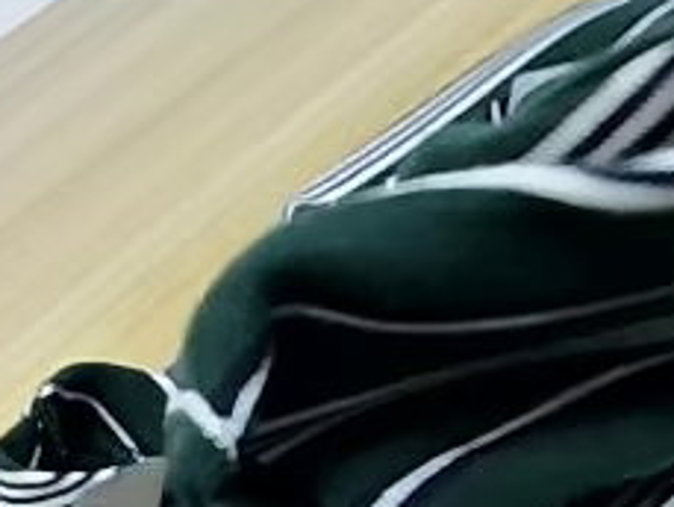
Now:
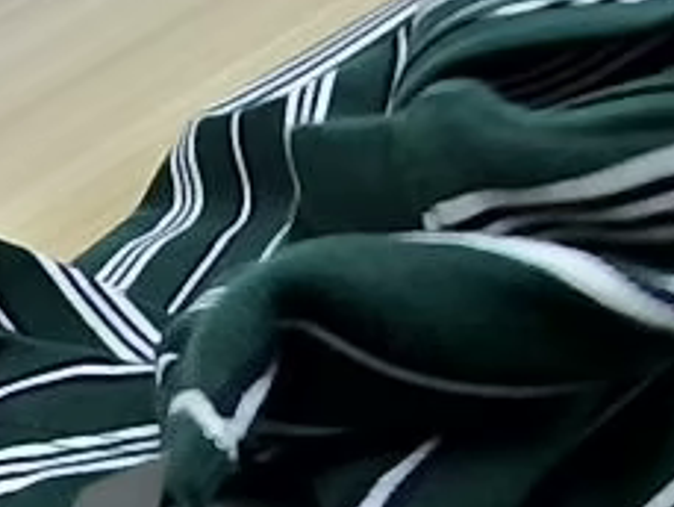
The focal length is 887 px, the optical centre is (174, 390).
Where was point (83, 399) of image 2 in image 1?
hidden
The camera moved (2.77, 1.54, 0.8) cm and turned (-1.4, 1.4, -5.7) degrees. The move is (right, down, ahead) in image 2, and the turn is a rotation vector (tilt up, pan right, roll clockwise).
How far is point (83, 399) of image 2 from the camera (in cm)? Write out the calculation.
In image 1: hidden, so can't triangulate
Estimated depth ≈ 17.6 cm
